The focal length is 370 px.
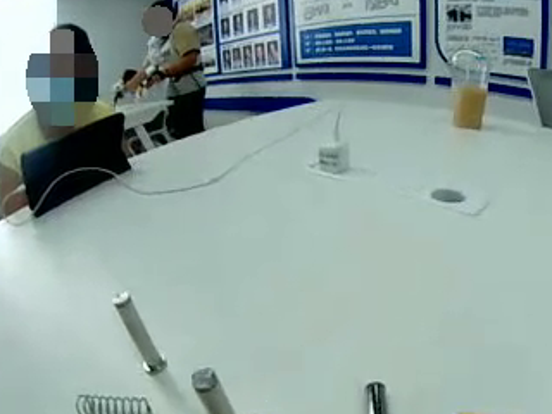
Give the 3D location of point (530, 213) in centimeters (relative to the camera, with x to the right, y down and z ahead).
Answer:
(27.7, 0.0, 32.9)

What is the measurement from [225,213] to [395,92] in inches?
85.92

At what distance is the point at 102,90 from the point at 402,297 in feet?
15.734

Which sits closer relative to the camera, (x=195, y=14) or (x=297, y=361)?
(x=297, y=361)

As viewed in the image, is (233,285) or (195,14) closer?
(233,285)

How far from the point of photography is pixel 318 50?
8.724 feet

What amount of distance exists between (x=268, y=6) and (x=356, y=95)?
1.227 metres

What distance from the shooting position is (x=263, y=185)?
1.613ft

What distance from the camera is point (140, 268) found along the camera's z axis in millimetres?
340

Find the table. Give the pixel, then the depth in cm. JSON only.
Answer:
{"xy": [275, 271], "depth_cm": 29.9}

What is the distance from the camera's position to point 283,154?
61.8 centimetres

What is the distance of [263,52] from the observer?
314.7cm

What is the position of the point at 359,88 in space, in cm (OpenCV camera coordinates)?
(57.0, -87.0, 249.8)

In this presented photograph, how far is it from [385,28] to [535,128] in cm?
174.2

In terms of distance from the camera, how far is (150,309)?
0.277 metres

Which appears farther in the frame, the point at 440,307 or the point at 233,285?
the point at 233,285

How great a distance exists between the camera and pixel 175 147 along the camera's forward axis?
32.22 inches

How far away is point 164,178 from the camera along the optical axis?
604 mm
